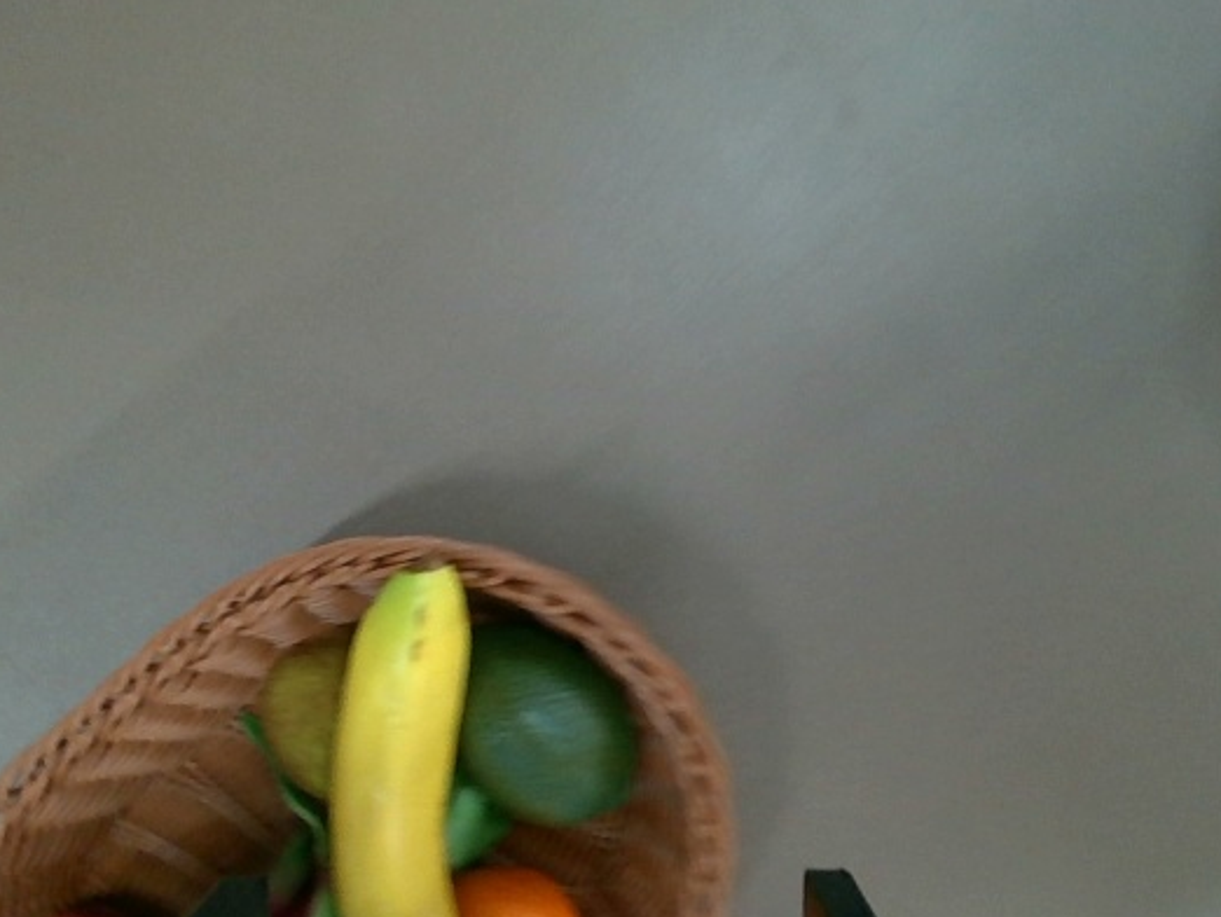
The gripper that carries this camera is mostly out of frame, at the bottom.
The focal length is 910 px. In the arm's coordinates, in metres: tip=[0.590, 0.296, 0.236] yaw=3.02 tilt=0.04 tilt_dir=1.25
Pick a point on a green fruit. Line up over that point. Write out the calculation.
Green fruit: pixel (548, 721)
Spot straight below the gripper: (567, 648)
Offset right in the image ≈ -0.007 m
Offset up in the image ≈ -0.024 m
Image right, in the arm's axes = (cos(yaw), sin(yaw)) = (cos(3.02), sin(3.02)) = (-0.993, 0.121)
Image up, in the arm's axes = (-sin(yaw), cos(yaw)) = (-0.121, -0.993)
Move = offset right × image right + offset up × image up = -0.007 × (-0.993, 0.121) + (-0.024) × (-0.121, -0.993) = (0.010, 0.023) m
Target = tip + move = (0.590, 0.296) + (0.010, 0.023) = (0.600, 0.319) m
Length of the move = √(0.010² + 0.023²) = 0.025 m
Lined up to begin with (within 0.02 m)? 0.025 ≥ 0.02, so no
